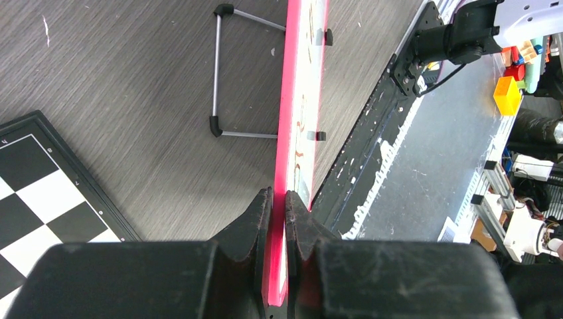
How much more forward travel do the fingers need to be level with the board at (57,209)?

Around 4.8 centimetres forward.

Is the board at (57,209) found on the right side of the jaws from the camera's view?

nope

